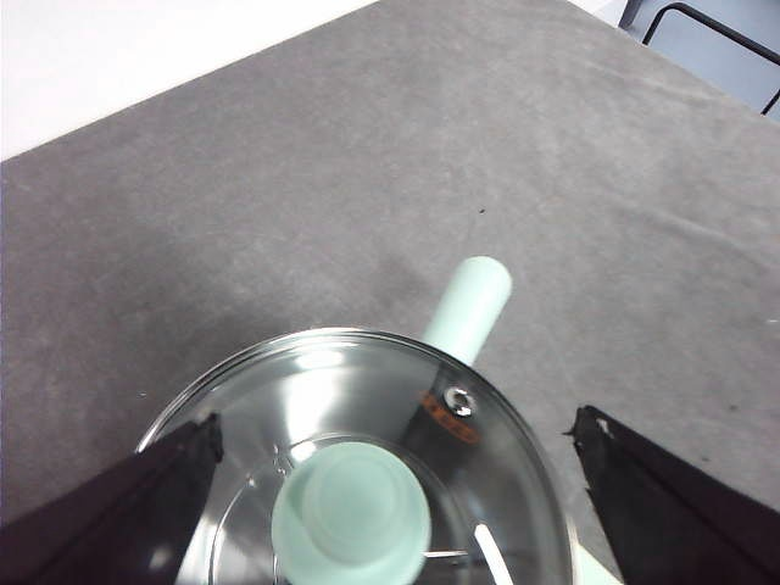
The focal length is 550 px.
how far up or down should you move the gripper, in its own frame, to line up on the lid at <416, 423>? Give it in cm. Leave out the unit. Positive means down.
7.0
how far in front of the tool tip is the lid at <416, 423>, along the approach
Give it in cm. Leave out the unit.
10.6
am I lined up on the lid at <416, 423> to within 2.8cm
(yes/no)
no
